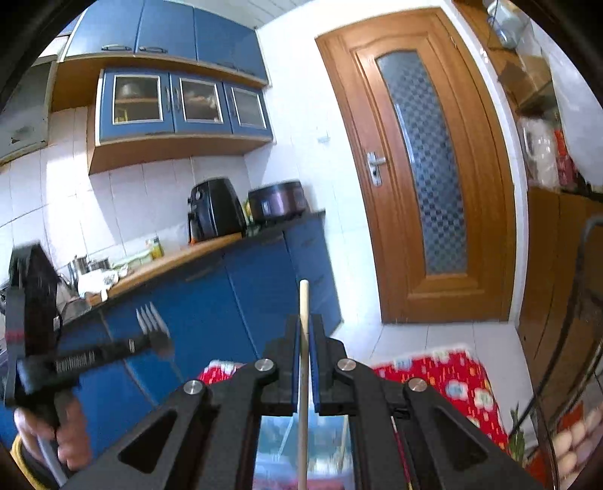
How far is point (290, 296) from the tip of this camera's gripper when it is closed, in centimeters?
99.1

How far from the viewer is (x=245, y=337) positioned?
33.74 inches

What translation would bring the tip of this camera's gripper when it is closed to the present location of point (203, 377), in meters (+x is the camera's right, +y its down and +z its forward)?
(-0.232, 0.233, 0.327)

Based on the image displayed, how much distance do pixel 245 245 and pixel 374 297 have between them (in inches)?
36.03

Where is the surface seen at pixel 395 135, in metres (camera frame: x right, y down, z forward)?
(0.483, -0.658, 1.001)

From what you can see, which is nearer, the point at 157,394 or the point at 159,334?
the point at 159,334

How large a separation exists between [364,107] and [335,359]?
1315mm

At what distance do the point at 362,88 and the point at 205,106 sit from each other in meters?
0.842

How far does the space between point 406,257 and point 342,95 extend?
98.8 centimetres

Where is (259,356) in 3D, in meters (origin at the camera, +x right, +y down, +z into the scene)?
(-0.179, 0.400, 0.908)

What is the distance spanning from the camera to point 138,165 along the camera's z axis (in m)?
0.904

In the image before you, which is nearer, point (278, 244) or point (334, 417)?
point (334, 417)

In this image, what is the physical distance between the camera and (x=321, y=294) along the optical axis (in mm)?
1362

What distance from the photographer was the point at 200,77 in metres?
0.852

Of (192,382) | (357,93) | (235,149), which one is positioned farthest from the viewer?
(235,149)

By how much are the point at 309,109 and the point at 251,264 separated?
39.81 inches

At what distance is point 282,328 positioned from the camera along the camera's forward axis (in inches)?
41.29

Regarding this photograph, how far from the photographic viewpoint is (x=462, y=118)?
78.3 cm

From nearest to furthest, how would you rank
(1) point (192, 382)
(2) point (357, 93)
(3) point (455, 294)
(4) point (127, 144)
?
(1) point (192, 382) < (4) point (127, 144) < (2) point (357, 93) < (3) point (455, 294)

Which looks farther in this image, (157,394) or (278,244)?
(278,244)

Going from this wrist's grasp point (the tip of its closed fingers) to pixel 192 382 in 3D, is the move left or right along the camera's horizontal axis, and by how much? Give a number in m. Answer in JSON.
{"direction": "left", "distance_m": 0.039}

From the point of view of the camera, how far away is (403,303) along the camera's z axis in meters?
1.298

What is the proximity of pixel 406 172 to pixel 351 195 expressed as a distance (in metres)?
0.350

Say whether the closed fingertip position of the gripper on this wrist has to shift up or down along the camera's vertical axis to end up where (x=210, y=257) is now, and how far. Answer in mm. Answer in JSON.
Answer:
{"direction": "up", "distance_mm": 51}

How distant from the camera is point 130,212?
88.9cm

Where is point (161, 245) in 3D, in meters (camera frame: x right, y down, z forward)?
(-0.718, -0.081, 1.018)

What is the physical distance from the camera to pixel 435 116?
860 mm
